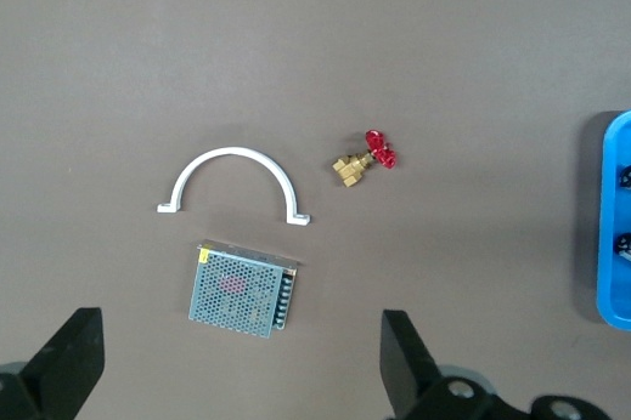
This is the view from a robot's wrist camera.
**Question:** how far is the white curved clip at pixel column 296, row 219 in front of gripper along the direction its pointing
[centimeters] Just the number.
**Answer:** 43.2

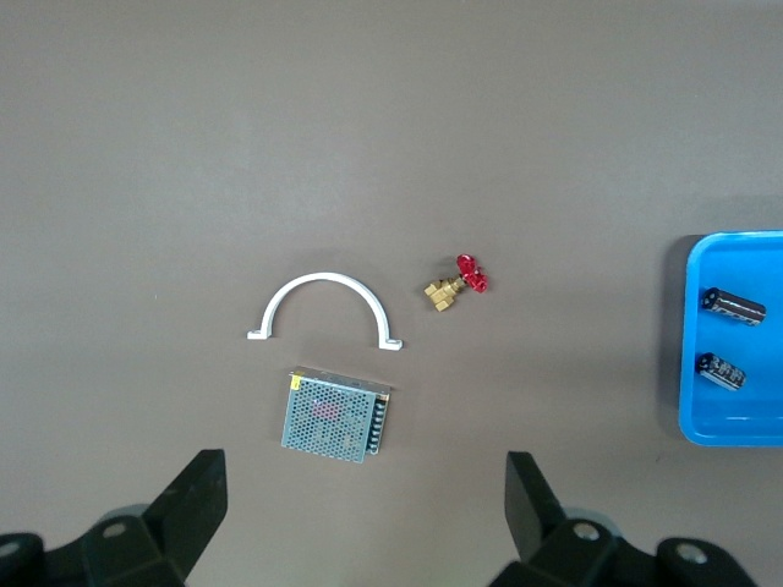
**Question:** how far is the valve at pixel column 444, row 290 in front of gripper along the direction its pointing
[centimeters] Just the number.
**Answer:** 42.8

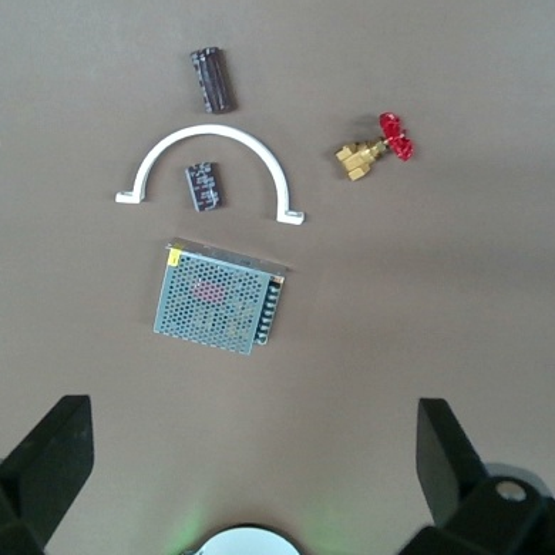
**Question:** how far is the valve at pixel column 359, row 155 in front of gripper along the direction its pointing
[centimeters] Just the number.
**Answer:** 40.9

